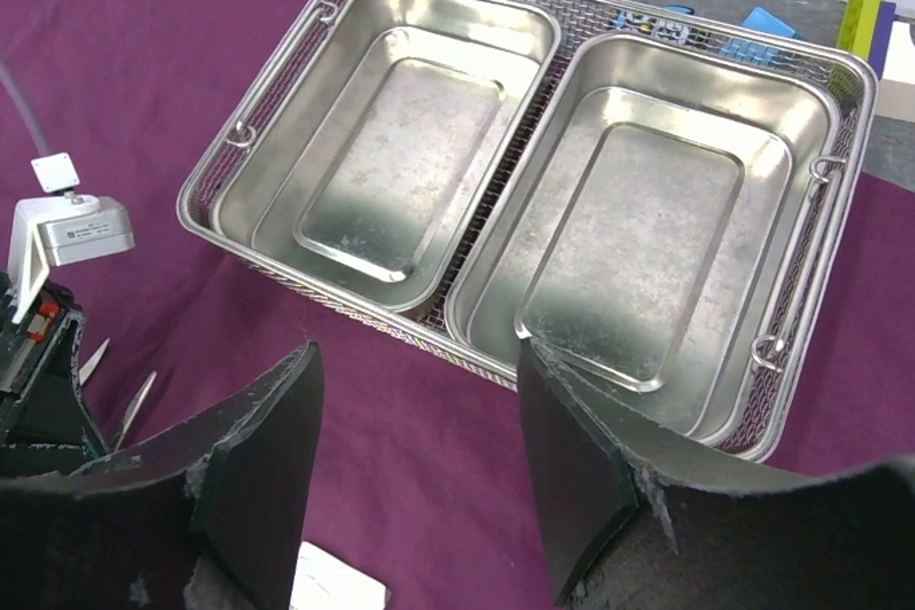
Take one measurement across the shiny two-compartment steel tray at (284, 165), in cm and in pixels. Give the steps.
Physical size ≈ 34.6 cm
Edge pixels: (248, 91), (830, 265)
Apparent size = √((830 - 248)² + (265 - 91)²) = 607 px
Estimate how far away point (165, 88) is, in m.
0.480
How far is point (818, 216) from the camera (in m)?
0.295
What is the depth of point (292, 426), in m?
0.114
